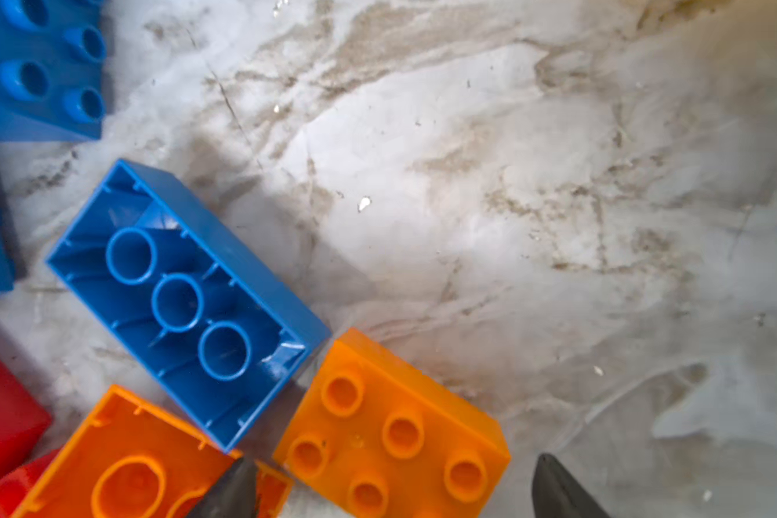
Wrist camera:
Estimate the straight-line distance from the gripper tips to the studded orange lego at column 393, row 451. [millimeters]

13 mm

